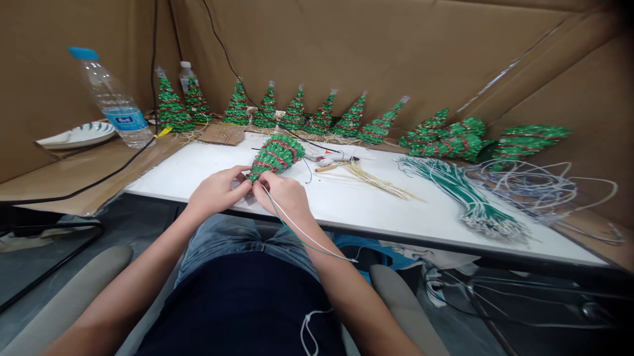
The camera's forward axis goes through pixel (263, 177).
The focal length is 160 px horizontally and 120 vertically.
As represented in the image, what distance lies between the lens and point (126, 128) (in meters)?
0.334

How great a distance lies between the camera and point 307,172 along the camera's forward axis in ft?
1.241

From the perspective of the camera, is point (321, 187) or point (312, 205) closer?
point (312, 205)

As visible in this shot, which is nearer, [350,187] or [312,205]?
[312,205]

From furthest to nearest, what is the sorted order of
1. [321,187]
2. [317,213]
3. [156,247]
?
[321,187], [317,213], [156,247]

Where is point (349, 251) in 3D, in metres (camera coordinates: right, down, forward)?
(0.465, 0.530, 0.848)

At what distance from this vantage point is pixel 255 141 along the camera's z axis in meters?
0.498

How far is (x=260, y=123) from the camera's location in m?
0.603

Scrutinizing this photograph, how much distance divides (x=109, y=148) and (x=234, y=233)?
1.374ft

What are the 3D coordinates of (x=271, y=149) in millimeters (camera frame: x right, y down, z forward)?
(15, -77, 324)

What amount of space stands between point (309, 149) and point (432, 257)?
1.707 feet

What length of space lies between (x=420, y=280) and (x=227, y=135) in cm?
125.2

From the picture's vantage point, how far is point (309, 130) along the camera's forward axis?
60.2 centimetres

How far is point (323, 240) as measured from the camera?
0.732 ft

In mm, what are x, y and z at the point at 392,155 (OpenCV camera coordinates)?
(401, -90, 489)

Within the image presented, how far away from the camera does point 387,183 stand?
0.352 metres

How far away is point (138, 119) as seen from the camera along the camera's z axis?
333 mm

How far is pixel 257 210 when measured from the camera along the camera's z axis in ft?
0.868

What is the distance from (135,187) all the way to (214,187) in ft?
0.530

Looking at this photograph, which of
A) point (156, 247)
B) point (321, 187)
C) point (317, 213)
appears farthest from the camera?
point (321, 187)

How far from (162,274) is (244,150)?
369 millimetres

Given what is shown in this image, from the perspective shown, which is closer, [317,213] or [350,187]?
[317,213]

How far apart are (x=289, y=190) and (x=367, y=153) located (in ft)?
1.312
